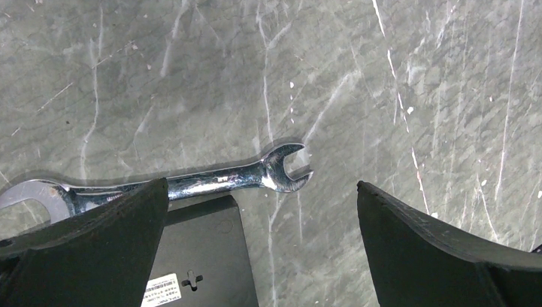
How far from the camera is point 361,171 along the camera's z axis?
30.9cm

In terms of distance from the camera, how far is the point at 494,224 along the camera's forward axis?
0.387 metres

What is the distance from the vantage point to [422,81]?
315mm

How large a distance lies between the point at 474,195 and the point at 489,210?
35 millimetres

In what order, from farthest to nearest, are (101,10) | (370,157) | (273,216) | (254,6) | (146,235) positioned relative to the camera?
(370,157) → (273,216) → (254,6) → (101,10) → (146,235)

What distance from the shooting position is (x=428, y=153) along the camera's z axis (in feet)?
1.092

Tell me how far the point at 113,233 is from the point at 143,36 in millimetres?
172

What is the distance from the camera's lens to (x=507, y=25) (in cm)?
33.9

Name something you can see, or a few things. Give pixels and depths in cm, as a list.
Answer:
- wrench (205, 180): 25.4 cm

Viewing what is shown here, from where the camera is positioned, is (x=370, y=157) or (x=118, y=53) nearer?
(x=118, y=53)

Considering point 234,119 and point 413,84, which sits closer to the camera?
point 234,119

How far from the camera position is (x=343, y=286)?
326 mm

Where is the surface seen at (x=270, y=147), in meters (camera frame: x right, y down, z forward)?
(-0.001, -0.005, 0.273)

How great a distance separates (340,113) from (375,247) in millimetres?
185

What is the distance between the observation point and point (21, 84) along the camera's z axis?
210 mm

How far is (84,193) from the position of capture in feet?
0.751

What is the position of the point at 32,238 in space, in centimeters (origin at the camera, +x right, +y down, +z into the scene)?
(-6.1, 2.2, 8.3)

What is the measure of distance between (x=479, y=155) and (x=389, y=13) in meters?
0.193
